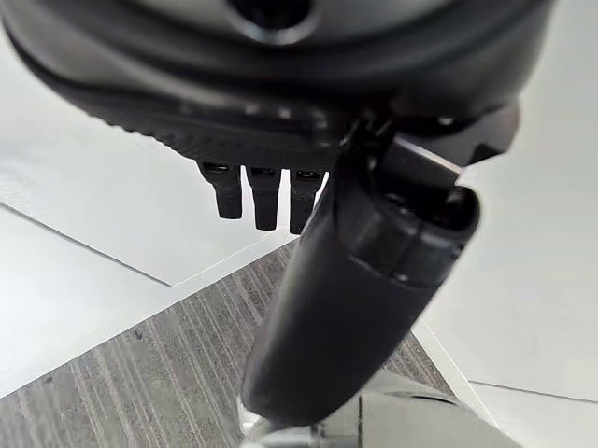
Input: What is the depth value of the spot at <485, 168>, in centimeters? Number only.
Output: 24.7
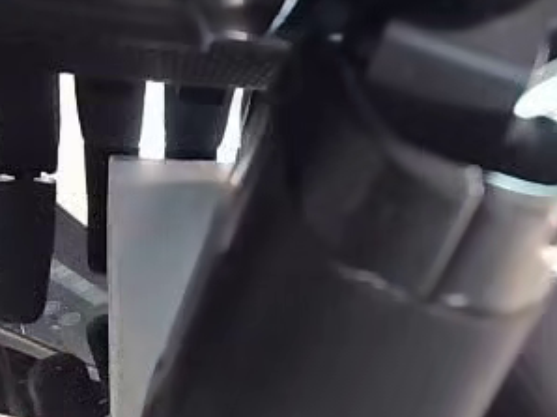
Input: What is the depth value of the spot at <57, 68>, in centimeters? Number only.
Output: 7.6
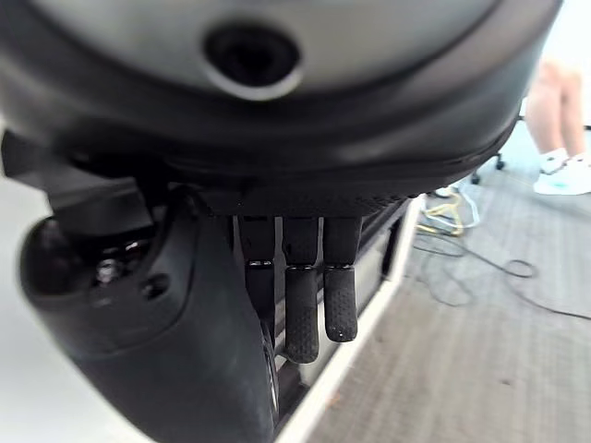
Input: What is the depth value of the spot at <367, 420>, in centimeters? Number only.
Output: 59.8
